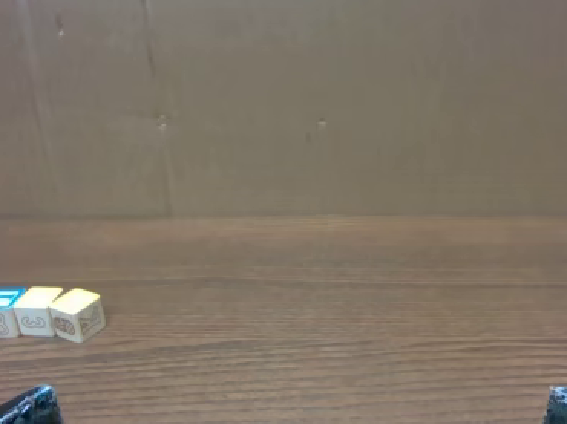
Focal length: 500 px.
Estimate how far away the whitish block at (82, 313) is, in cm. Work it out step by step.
True span ≈ 4.1 cm
Endpoints: (52, 323), (102, 308)
Span in pixels = √((102 − 52)² + (323 − 308)²) = 52 px
Distance from the camera = focal length × true span ÷ span in pixels = 500 × 4.1 ÷ 52 = 39.4 cm
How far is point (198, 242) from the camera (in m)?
0.578
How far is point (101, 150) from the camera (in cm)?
61.0
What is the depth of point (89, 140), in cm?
60.5
